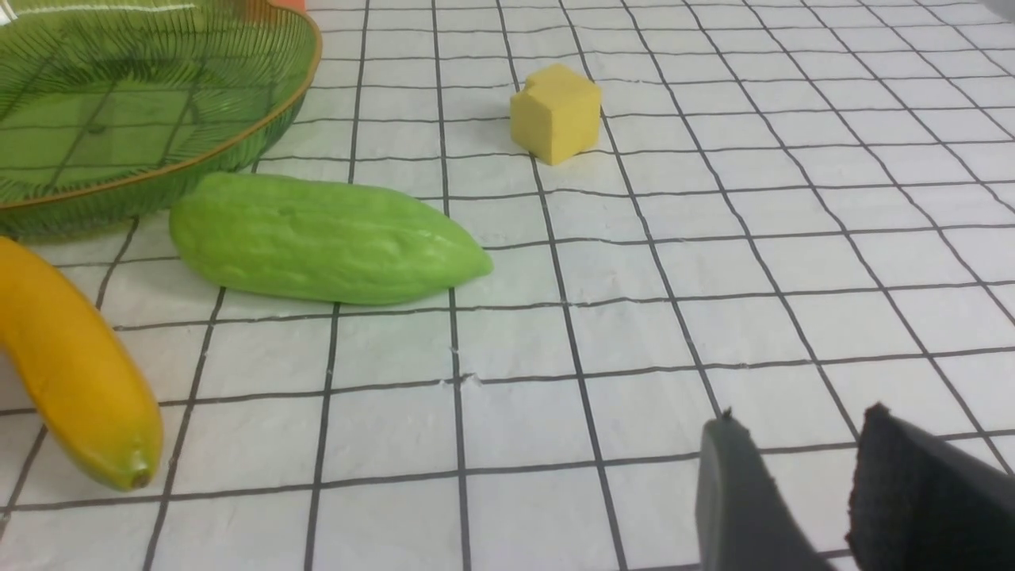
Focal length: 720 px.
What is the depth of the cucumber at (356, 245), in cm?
29.0
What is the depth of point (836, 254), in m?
0.341
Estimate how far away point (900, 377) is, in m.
0.285
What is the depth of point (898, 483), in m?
0.102
